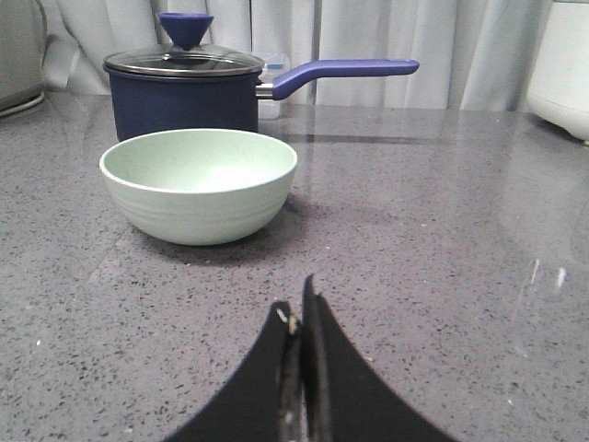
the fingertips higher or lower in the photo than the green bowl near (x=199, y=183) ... Lower
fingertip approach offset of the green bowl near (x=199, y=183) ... 27 cm
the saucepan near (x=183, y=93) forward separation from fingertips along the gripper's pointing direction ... 35 cm
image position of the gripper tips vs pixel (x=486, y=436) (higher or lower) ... Higher
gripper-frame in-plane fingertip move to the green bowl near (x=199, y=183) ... Left by 8 cm, then down by 4 cm
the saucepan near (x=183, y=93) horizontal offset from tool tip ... Left by 11 cm
